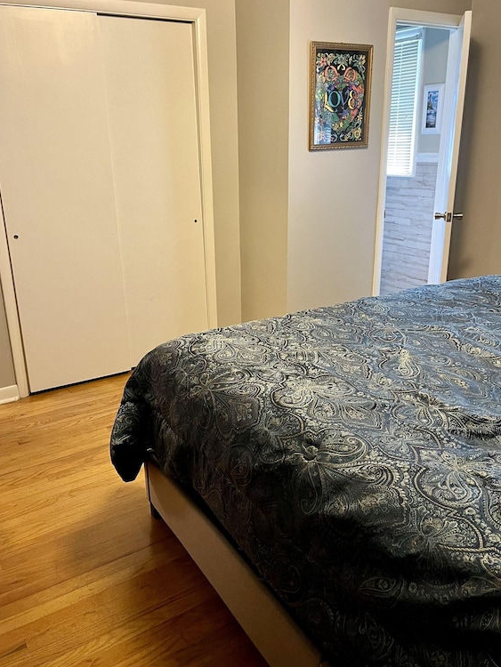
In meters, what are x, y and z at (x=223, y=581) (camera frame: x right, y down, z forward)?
(-0.08, 0.71, 1.58)

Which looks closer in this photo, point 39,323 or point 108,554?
point 108,554

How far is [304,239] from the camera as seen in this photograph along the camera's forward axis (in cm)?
326

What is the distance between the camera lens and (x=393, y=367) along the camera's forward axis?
62.1 inches

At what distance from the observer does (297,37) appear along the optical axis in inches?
114

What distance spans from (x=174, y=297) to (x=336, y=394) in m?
2.26

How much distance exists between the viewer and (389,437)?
3.99 feet

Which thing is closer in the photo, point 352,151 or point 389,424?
point 389,424

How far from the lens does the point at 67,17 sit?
2.74 metres

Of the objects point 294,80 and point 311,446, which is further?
point 294,80

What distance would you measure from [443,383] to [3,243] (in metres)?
2.38

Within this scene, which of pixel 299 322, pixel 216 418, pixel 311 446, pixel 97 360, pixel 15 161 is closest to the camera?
pixel 311 446

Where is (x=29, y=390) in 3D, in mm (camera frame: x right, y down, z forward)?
(-1280, 332, 3169)

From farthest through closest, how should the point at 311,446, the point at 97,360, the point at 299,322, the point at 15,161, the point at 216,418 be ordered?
the point at 97,360, the point at 15,161, the point at 299,322, the point at 216,418, the point at 311,446

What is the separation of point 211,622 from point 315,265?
7.15 ft

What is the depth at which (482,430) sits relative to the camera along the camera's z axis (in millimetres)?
1233

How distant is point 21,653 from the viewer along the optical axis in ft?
5.22

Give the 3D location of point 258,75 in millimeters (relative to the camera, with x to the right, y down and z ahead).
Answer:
(46, -1495, 3150)

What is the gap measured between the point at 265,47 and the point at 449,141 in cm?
130

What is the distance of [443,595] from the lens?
899 mm

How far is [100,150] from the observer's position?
119 inches

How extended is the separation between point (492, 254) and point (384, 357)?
2.53 m

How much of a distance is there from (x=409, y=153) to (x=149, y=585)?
3.85 meters
